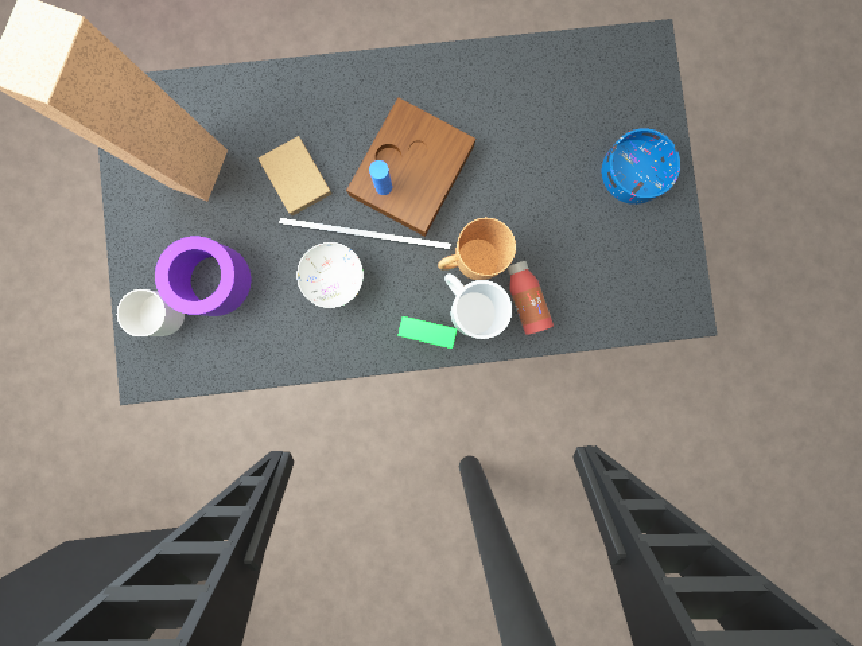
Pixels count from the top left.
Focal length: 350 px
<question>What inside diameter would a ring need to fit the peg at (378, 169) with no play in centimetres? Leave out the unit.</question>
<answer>3</answer>
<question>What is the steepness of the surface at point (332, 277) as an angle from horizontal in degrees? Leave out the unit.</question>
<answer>0</answer>
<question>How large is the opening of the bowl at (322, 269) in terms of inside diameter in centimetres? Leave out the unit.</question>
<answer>10</answer>
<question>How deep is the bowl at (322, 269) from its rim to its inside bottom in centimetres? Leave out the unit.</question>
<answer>3</answer>
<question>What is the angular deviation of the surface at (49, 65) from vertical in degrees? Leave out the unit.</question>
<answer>90</answer>
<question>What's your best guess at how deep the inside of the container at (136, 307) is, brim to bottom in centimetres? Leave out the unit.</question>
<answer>4</answer>
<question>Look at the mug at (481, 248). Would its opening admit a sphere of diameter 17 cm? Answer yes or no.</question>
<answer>No</answer>
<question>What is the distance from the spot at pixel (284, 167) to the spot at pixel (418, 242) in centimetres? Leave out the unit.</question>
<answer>24</answer>
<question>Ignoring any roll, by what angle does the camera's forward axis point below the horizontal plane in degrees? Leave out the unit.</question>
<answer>88</answer>
